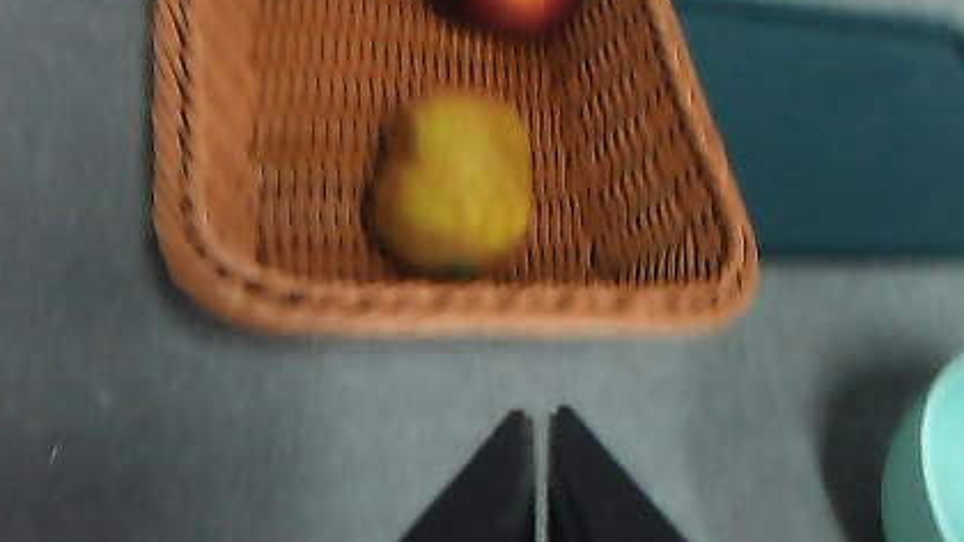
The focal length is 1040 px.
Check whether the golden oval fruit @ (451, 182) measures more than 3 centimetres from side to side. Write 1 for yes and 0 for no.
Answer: 1
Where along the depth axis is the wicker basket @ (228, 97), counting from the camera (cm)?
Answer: About 35.0 centimetres.
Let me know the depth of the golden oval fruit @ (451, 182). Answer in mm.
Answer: It's about 338 millimetres away.
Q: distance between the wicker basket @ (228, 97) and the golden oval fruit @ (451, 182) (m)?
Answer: I get 0.082 metres.
